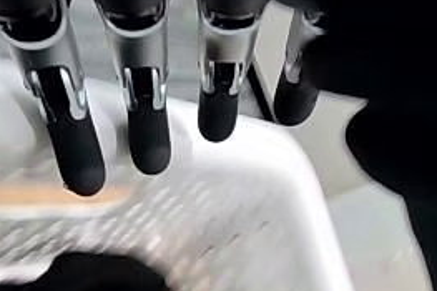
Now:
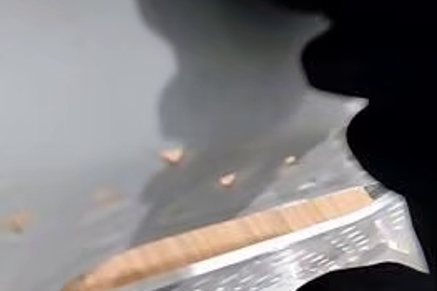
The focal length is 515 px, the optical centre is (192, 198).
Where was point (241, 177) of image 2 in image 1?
out of view
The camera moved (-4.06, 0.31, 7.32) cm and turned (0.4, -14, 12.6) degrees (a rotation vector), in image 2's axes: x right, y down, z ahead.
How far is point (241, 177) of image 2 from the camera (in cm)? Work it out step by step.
Same point in image 1: out of view, so can't triangulate
Depth ≈ 10.6 cm
